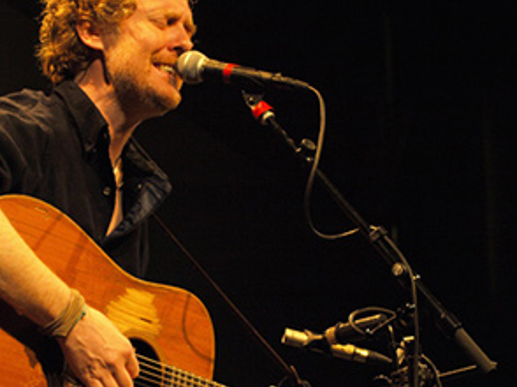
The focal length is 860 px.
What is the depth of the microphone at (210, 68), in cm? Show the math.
Opposite edges: (179, 77), (307, 83)
True size across the line of sight ≈ 32.9 cm
Size in the image = √((307 - 179)² + (83 - 77)²) = 128 px
Depth = focal length · true size / size in the image = 860 · 32.9 / 128 = 221.0 cm
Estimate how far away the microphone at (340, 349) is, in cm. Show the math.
Opposite edges: (282, 334), (392, 361)
True size across the line of sight ≈ 31.6 cm
Size in the image = √((392 - 282)² + (361 - 334)²) = 113 px
Depth = focal length · true size / size in the image = 860 · 31.6 / 113 = 240.5 cm
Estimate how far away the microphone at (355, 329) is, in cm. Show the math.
Opposite edges: (324, 330), (390, 322)
True size across the line of sight ≈ 18.0 cm
Size in the image = √((390 - 324)² + (330 - 322)²) = 66 px
Depth = focal length · true size / size in the image = 860 · 18.0 / 66 = 234.5 cm
